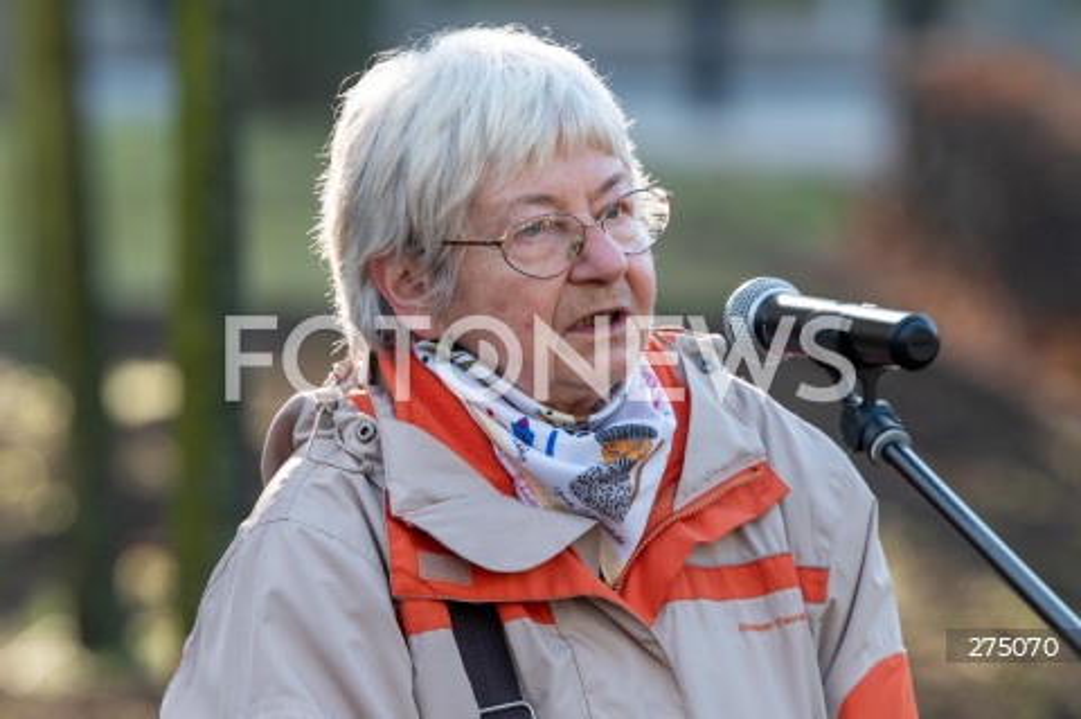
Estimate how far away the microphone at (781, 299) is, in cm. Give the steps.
Edges: (725, 303), (937, 356)
True size parallel to the image plane ≈ 33.6 cm
Apparent size = sqrt((937 - 725)^2 + (356 - 303)^2) = 219 px
Focal length ≈ 4080 px
Depth = focal length * true size / apparent size = 4080 * 33.6 / 219 = 626.0 cm
